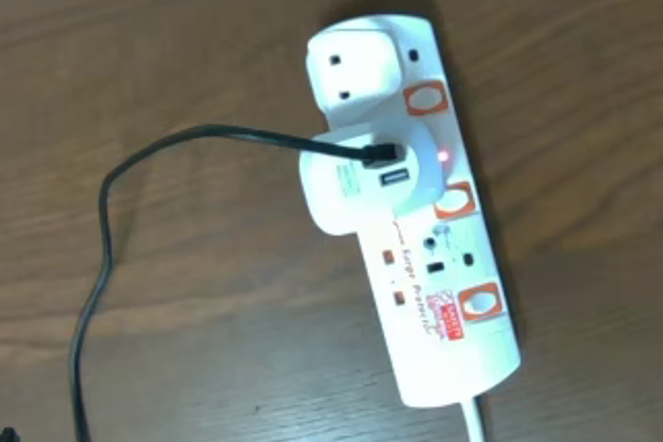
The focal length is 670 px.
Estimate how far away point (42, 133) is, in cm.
42.0
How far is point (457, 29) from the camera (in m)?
0.367
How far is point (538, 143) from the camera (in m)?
0.361
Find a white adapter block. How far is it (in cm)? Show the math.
Pixel: (414, 213)
Edges: (346, 21), (448, 404)
Apparent span = √((448 − 346)² + (404 − 21)²) = 396 px
Physical span ≈ 20.7 cm
Depth = focal length × physical span / apparent span = 670 × 20.7 / 396 = 35.0 cm
